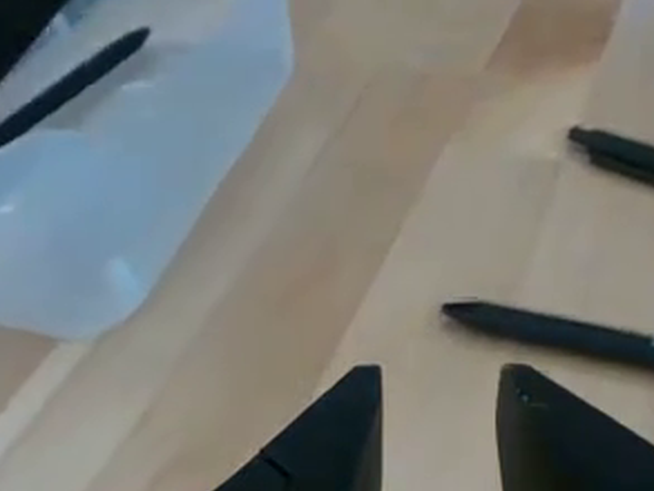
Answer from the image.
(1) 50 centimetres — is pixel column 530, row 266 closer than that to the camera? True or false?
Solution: True
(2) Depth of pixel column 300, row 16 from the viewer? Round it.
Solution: ~38 centimetres
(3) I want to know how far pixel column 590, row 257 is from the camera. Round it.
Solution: ~24 centimetres
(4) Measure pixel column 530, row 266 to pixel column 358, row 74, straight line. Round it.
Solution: ~14 centimetres
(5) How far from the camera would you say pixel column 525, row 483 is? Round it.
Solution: ~9 centimetres
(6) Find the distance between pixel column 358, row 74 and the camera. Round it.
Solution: ~34 centimetres
